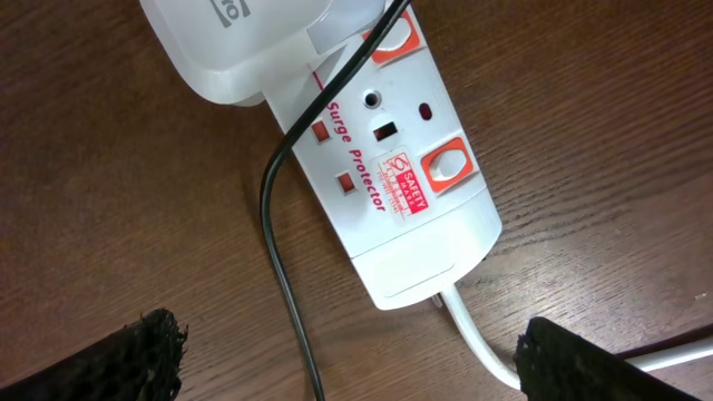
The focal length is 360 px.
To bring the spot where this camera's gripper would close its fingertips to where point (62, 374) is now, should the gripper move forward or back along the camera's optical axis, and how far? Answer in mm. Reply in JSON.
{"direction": "back", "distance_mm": 34}

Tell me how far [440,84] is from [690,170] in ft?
0.461

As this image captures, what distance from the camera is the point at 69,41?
0.523 ft

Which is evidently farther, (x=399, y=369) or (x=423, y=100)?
(x=399, y=369)

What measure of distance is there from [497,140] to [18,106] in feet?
0.731

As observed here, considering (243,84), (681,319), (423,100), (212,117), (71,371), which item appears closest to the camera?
(71,371)

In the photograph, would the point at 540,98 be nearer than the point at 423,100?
No

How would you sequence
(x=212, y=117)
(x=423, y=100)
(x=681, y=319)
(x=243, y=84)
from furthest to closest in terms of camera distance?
(x=681, y=319) → (x=212, y=117) → (x=423, y=100) → (x=243, y=84)

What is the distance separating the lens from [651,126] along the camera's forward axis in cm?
17.4

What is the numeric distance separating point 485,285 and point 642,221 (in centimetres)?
8.7

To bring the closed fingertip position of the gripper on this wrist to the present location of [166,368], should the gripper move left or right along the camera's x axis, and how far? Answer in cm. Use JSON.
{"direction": "left", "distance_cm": 4.6}

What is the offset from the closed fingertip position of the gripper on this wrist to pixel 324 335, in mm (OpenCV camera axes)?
(-15, 37, 95)

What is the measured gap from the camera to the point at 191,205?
0.174 metres

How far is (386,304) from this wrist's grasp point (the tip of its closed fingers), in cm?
7.2

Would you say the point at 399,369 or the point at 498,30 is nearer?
the point at 498,30

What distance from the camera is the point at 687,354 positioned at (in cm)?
19.5

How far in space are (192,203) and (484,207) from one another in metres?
0.136

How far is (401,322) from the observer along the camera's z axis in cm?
19.0

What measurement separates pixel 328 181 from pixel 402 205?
1.30 inches

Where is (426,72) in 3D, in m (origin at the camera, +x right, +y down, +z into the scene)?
(0.029, -0.051, 0.145)

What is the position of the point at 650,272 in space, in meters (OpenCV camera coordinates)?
(0.157, 0.039, 0.189)

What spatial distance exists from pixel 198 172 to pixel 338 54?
0.286ft

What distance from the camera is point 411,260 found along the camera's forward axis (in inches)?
6.26

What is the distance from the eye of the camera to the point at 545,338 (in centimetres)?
8.5

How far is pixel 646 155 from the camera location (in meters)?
0.177

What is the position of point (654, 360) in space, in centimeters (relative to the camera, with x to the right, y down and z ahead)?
(16.5, 8.8, 19.7)

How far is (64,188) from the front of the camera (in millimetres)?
171
